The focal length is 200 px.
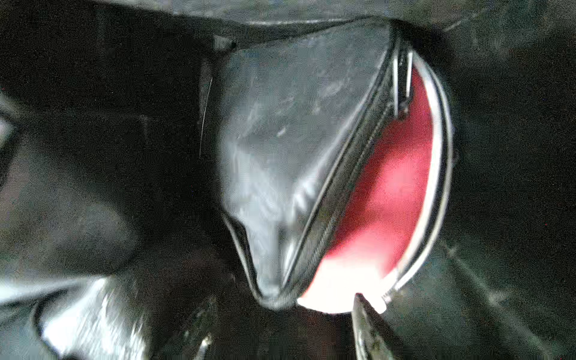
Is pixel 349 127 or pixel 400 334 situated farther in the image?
pixel 400 334

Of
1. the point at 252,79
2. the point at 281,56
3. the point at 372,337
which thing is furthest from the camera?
the point at 252,79

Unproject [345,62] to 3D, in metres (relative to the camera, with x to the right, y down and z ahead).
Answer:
(0.032, -0.060, 0.103)

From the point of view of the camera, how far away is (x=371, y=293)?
115mm

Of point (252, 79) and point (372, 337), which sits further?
point (252, 79)

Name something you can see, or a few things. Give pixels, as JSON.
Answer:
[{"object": "maroon cover", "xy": [389, 187]}, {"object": "clear case", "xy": [280, 140]}]

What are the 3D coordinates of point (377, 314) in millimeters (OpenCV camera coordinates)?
(36, 45, 77)

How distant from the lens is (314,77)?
0.377 feet

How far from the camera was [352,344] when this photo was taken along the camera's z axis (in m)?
0.181

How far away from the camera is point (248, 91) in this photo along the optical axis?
6.23 inches

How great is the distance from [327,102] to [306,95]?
0.016 meters

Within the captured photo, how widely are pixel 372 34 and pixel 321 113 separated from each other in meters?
0.040

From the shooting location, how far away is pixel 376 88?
0.094 meters

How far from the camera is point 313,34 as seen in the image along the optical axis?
0.118 metres

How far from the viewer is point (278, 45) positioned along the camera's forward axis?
5.40 inches

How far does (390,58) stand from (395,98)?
0.054ft

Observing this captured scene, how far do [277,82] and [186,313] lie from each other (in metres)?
0.159

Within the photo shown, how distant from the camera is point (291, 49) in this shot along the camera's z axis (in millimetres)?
128
